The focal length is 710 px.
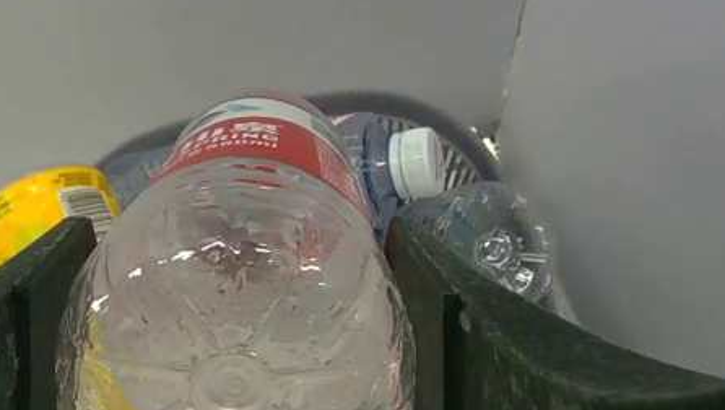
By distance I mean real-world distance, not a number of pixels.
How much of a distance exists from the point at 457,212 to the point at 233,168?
0.215 metres

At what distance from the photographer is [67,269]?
0.389 feet

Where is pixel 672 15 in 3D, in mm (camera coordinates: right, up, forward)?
(181, 113, 432)

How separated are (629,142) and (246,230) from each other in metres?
0.462

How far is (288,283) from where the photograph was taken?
111 millimetres

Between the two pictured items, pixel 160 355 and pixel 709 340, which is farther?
pixel 709 340

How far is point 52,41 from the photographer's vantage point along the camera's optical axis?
0.463m

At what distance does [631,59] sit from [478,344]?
44.3cm

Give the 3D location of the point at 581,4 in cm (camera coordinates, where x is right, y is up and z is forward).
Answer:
(15.7, 14.6, 52.2)

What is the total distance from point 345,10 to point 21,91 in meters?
0.252

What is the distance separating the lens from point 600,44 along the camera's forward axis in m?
0.516

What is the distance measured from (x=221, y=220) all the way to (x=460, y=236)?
222 millimetres

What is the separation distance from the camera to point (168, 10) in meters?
0.474

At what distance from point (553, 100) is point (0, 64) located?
0.441 meters

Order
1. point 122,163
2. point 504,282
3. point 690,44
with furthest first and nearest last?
point 690,44, point 122,163, point 504,282

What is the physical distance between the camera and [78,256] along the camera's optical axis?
12.5 cm

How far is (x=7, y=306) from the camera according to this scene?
93 millimetres

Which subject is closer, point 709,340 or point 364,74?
point 709,340

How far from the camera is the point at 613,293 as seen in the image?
612mm

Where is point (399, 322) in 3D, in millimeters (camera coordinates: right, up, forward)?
(6, -20, 123)

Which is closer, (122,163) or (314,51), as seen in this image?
(122,163)

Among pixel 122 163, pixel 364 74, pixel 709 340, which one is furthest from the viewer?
pixel 364 74

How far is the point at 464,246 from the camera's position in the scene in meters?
0.323
